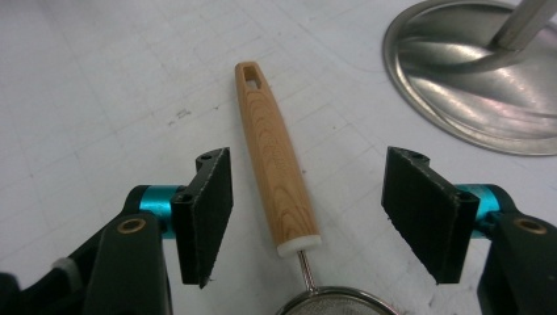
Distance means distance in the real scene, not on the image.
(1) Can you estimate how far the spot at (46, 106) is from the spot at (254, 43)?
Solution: 14.4 cm.
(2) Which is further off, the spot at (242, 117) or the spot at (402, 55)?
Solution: The spot at (402, 55).
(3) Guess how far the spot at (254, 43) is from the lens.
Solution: 21.0 cm.
